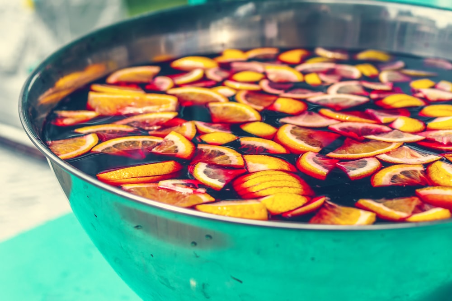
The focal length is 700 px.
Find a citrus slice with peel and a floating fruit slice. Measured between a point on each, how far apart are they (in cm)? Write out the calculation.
Citrus slice with peel: pixel (167, 195), depth ≈ 47.0 cm
Floating fruit slice: pixel (130, 103), depth ≈ 60.6 cm
Offset in the image plane ≈ 8.3 cm
Depth offset = 60.6 − 47.0 = 13.6 cm
Straight-line distance = √(offset in the image plane² + depth offset²) = √(8.3² + 13.6²) = 15.9 cm
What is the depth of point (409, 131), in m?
0.554
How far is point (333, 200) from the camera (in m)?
0.466
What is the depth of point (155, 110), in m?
0.600
